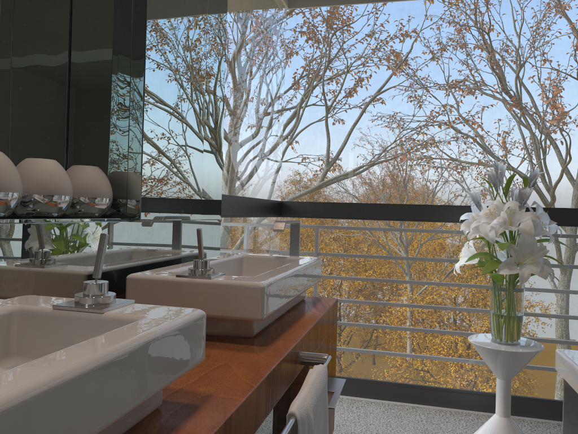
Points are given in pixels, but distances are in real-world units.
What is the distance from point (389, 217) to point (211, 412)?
2.12 m

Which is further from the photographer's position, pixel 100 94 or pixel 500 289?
pixel 500 289

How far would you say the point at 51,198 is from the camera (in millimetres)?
1082

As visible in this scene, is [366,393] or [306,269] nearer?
[306,269]

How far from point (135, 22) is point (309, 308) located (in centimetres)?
99

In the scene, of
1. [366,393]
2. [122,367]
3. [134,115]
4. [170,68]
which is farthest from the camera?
[366,393]

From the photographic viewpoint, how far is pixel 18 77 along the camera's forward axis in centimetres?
122

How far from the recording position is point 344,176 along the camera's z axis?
14818 mm

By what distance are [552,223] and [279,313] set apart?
131cm

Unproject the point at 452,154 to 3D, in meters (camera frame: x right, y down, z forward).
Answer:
(1.49, -0.52, 4.54)

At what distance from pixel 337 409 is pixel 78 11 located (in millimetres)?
2164

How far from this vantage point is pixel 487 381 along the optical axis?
31.7 meters

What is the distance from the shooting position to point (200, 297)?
1.16 m

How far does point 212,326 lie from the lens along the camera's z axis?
48.5 inches

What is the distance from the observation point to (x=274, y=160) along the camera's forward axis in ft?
50.6

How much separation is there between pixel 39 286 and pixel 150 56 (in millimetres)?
688

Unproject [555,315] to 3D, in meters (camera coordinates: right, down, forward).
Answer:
(2.75, 1.07, 5.17)

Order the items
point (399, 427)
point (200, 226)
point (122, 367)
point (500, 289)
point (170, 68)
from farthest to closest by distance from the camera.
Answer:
point (399, 427)
point (500, 289)
point (200, 226)
point (170, 68)
point (122, 367)

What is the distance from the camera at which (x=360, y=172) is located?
15106 millimetres

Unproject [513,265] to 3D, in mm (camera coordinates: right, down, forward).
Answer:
(919, 220, 2044)

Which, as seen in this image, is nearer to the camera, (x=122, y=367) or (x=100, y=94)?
(x=122, y=367)

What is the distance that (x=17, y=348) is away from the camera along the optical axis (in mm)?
789

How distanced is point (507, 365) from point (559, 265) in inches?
147
